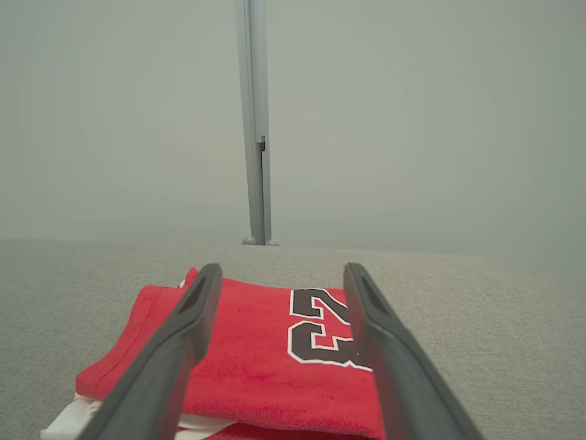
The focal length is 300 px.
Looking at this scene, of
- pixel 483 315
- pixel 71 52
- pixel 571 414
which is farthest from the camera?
pixel 71 52

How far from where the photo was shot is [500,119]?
2.125ft

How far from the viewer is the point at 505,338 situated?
279mm

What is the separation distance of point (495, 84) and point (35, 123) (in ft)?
3.563

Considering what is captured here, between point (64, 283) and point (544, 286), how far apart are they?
601 mm

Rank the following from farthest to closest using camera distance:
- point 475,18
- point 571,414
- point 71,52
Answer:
point 71,52 → point 475,18 → point 571,414

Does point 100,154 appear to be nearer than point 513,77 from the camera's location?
No

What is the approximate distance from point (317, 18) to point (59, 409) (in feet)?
2.369

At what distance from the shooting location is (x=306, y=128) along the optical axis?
69.6 centimetres

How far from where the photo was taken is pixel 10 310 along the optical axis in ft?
0.964

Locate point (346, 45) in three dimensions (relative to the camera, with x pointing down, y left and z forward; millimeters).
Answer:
(-350, -106, 635)

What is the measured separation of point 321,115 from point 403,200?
0.899 feet

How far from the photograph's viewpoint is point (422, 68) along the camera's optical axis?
634 mm

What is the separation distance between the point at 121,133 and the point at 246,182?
337 millimetres

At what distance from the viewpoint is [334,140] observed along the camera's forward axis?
698mm

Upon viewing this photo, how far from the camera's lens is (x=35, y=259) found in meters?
0.419

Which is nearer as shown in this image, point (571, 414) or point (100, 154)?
point (571, 414)

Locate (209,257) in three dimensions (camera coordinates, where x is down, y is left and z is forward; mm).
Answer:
(55, 122, 429)

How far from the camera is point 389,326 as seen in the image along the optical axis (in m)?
0.076

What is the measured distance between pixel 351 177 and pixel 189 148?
0.403m

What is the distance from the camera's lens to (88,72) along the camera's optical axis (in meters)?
0.706

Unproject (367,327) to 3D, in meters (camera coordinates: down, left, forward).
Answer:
(0.028, -0.020, 0.078)
